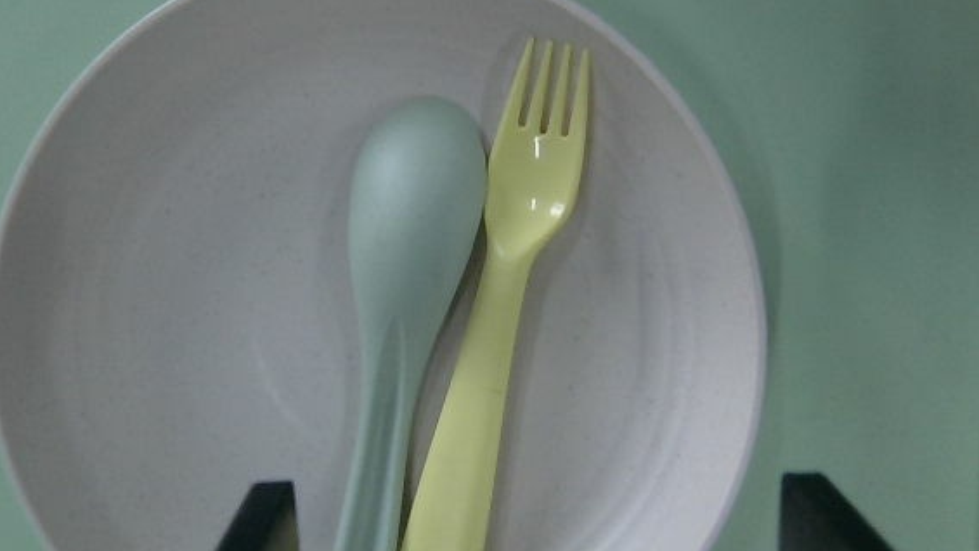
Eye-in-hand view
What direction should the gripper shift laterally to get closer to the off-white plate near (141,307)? Left
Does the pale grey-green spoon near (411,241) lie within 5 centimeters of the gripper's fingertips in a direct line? No
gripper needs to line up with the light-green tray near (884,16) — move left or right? Right
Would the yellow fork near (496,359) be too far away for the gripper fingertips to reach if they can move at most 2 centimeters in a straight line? Yes
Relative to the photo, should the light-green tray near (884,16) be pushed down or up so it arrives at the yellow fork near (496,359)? Down
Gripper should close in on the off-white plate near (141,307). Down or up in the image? Up
